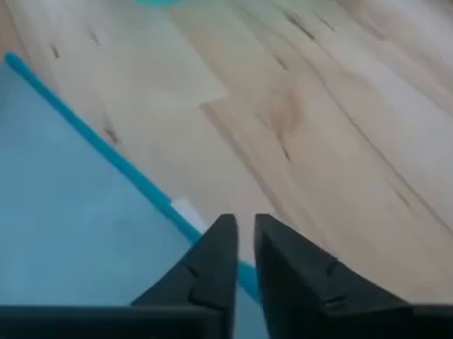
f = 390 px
Lining my fingers up with the light blue microfiber towel at (2, 214) takes a sideways move of 10.4 cm left.
The light blue microfiber towel at (2, 214) lies ahead of the gripper tips, along the gripper axis, by 5.8 cm.
